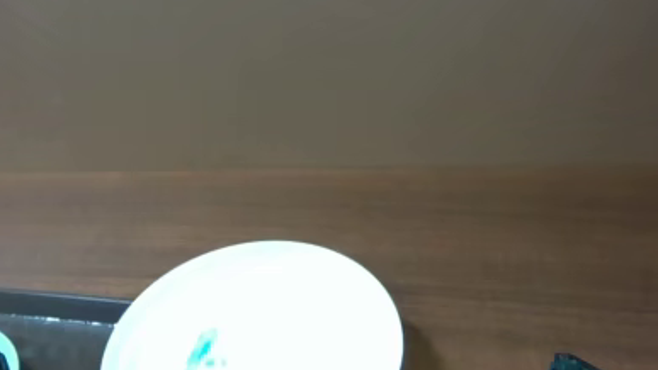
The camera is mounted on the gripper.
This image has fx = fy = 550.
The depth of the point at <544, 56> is 21.9 inches.
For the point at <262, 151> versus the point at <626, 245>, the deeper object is the point at <262, 151>.
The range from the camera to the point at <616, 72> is 21.9 inches.
